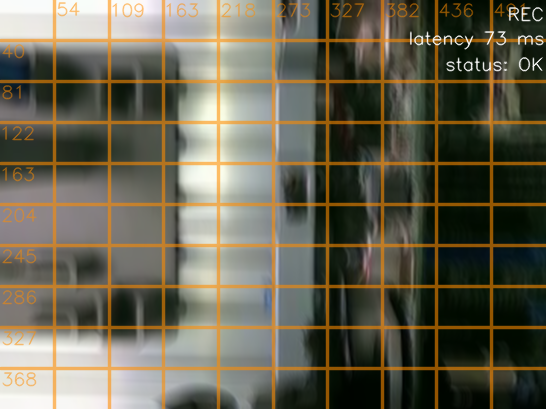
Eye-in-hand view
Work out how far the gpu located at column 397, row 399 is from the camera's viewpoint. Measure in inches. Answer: I'd say 4.8 in.
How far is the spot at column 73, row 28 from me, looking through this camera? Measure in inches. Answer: Depth: 17.2 in.
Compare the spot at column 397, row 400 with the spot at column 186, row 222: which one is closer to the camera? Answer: Pretty sure it's the spot at column 397, row 400.
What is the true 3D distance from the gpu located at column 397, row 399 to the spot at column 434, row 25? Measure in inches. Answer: The distance is about 12.5 in.
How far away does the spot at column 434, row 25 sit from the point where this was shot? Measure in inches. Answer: Its depth is about 15.1 in.
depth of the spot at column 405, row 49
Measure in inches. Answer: Maybe 5.2 in.
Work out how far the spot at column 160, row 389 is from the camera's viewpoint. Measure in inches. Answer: About 17.9 in.
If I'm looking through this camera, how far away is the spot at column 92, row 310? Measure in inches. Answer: Its depth is about 17.6 in.
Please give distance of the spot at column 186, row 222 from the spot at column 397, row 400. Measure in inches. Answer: Best guess: 13.0 in.
